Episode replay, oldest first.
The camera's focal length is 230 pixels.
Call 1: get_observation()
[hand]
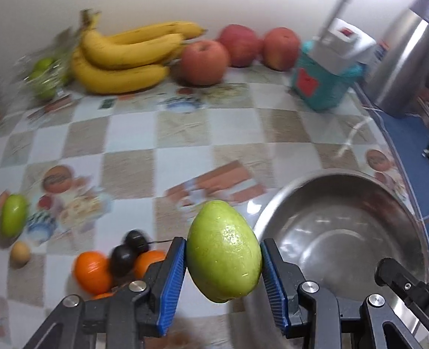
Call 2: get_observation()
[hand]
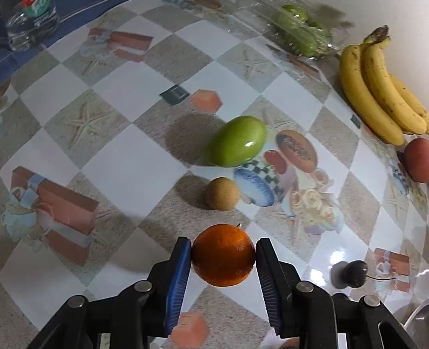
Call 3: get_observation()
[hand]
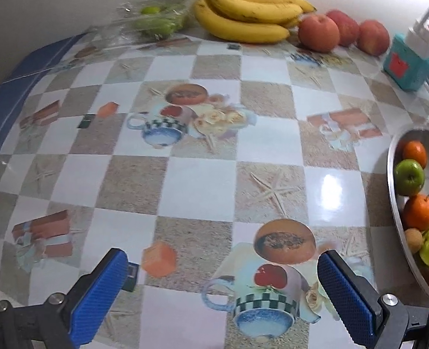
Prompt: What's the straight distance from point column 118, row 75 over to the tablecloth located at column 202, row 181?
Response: 22.3 cm

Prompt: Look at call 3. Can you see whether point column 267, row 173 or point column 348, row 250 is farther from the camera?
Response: point column 267, row 173

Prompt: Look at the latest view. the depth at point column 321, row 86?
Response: 26.9 cm

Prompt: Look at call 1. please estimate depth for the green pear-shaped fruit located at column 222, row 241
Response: 10.1 cm

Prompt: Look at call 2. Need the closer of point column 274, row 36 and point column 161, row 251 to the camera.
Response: point column 161, row 251

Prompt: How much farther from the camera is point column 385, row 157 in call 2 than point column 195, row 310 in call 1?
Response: 8.3 cm

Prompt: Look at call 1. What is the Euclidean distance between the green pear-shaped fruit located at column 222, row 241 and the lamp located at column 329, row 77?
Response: 26.9 cm

